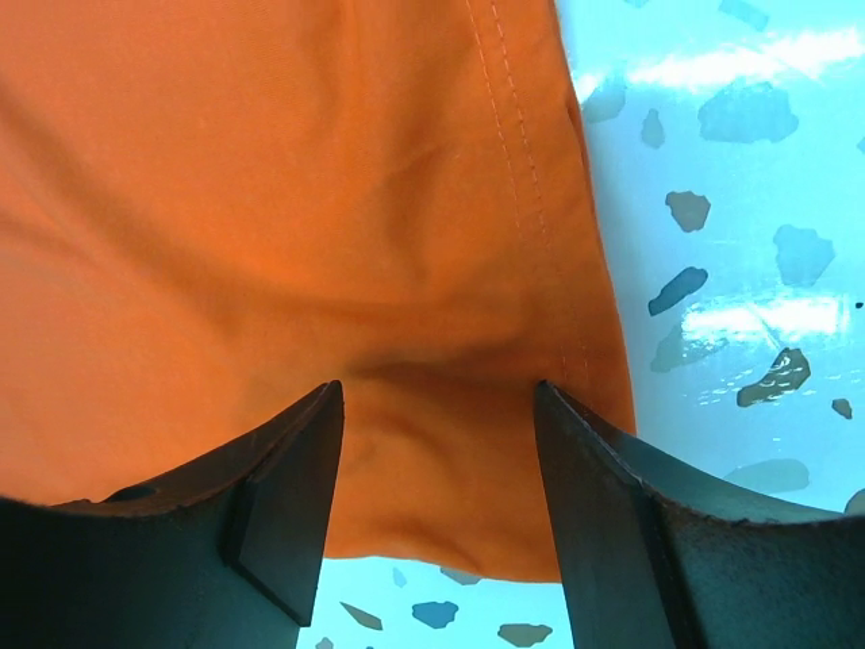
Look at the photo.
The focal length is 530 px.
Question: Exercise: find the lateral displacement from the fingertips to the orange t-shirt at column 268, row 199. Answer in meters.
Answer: 0.05 m to the left

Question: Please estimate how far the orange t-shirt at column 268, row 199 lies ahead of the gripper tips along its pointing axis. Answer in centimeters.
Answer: 5 cm

